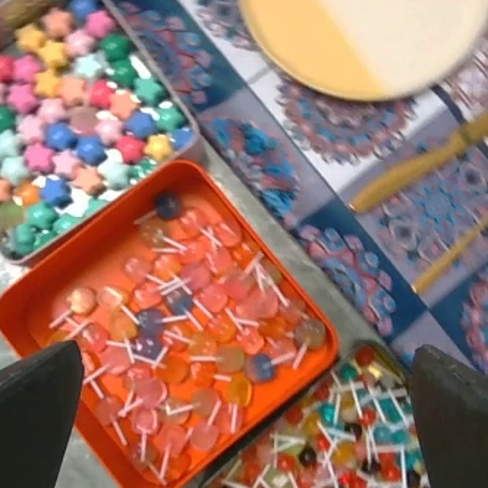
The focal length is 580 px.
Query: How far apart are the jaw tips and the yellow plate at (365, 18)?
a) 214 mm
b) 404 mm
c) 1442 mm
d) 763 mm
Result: b
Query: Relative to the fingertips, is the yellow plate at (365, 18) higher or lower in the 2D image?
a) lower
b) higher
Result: b
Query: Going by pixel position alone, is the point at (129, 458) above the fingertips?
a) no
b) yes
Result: a
